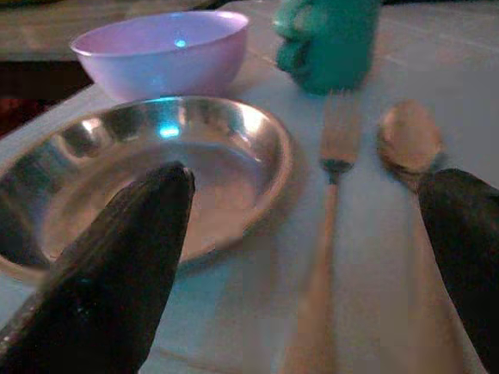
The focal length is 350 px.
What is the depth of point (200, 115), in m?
0.237
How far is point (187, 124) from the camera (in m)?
0.240
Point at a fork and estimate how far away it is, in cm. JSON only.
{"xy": [309, 352], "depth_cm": 12.4}
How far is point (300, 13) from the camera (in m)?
0.262
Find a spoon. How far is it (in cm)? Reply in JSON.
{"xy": [410, 146], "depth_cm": 21.0}
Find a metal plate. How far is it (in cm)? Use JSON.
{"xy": [52, 189], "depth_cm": 19.9}
